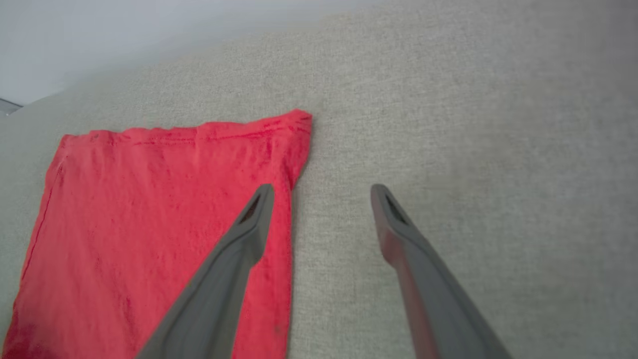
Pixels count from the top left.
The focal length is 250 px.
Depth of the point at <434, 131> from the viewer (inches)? 6.7
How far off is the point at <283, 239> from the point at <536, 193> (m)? 0.164
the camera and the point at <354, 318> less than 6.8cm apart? no
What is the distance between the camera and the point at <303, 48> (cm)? 23.1
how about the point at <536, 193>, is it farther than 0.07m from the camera yes
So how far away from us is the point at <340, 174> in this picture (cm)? 17.9
